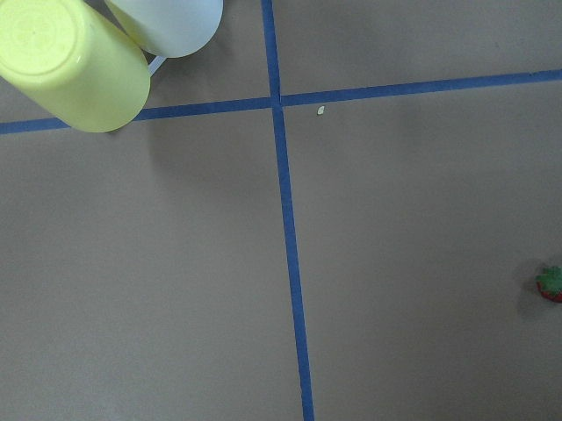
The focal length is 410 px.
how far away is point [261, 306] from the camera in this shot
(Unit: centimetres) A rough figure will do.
about 37 centimeters
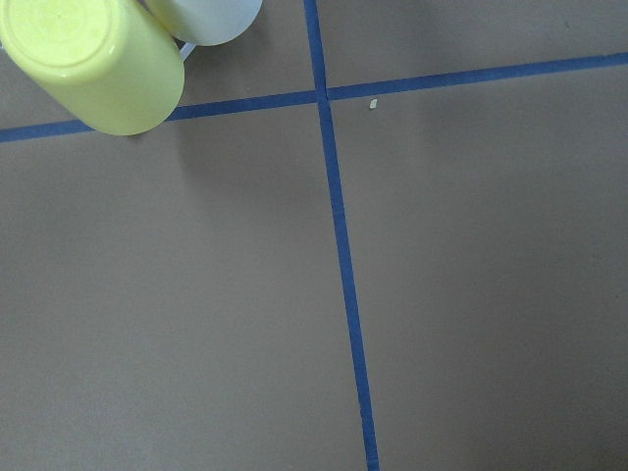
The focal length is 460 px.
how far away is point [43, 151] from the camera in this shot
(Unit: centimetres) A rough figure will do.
about 35 centimeters
